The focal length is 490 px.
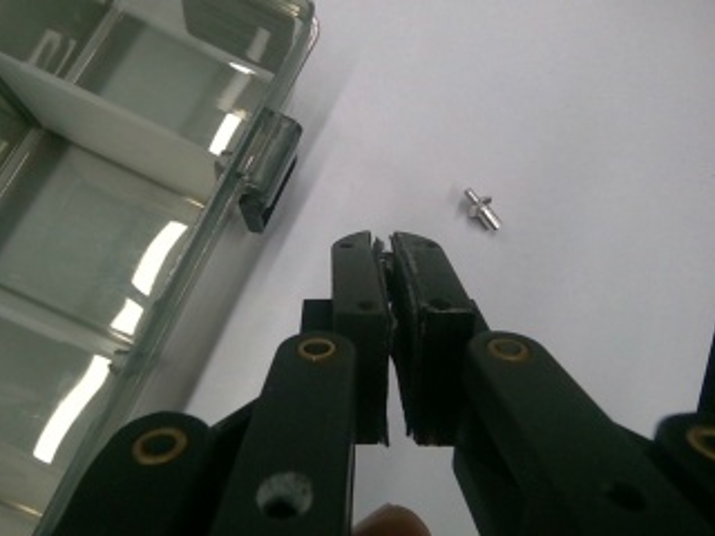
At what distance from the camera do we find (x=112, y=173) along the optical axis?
14.3 cm

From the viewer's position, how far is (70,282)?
5.31 inches

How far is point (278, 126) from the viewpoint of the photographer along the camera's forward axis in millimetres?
120

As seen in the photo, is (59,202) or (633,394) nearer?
(59,202)

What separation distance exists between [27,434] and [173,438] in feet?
0.323

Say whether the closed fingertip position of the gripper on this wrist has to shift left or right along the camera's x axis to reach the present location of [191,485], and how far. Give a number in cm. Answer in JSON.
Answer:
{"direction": "left", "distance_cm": 2.2}

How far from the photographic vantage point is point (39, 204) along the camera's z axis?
136mm

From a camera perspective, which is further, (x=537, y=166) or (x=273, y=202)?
(x=537, y=166)

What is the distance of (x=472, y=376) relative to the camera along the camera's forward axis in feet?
0.238

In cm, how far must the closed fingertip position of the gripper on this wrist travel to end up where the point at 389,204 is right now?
5.7

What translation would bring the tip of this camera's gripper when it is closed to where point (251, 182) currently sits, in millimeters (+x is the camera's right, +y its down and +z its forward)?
(-30, -23, 5)

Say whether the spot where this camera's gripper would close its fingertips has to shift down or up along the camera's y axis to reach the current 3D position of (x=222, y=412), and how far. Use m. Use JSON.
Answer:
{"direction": "down", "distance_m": 0.040}

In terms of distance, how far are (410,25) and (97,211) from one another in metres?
0.126

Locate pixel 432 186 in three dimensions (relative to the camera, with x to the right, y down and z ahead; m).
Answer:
(0.025, -0.028, 0.168)

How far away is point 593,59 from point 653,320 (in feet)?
0.338

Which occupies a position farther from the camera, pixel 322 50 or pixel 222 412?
pixel 322 50

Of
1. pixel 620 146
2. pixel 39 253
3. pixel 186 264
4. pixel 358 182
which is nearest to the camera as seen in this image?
pixel 186 264

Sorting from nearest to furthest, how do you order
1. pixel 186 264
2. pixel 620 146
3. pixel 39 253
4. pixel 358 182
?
pixel 186 264 → pixel 39 253 → pixel 358 182 → pixel 620 146

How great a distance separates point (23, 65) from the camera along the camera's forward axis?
103mm

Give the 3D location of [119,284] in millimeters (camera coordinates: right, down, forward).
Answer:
(-70, 5, 138)

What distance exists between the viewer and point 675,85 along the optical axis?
201 millimetres

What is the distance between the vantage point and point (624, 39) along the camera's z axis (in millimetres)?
199

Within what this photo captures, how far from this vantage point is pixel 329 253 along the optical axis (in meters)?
0.156

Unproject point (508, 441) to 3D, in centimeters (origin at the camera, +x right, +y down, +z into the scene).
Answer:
(1.9, 2.2, 6.1)

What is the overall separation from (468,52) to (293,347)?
0.494 ft

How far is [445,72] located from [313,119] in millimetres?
53

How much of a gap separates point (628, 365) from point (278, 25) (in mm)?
161
